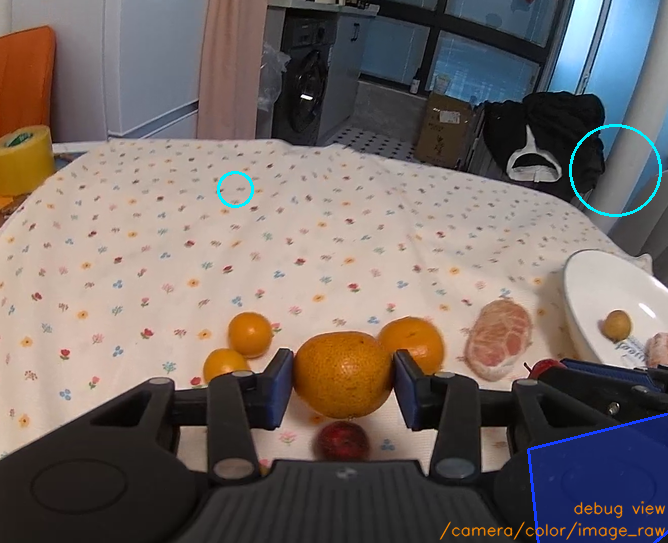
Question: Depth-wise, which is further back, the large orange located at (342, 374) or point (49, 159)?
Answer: point (49, 159)

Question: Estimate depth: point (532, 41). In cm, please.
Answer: 198.5 cm

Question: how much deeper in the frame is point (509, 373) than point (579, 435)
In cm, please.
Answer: 16.5 cm

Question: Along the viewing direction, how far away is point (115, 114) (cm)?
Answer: 72.3 cm

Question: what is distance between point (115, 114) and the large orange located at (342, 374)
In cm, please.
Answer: 87.9 cm

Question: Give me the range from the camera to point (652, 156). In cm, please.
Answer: 89.5 cm

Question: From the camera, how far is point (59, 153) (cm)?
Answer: 36.0 cm

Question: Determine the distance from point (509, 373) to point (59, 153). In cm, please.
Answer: 52.0 cm

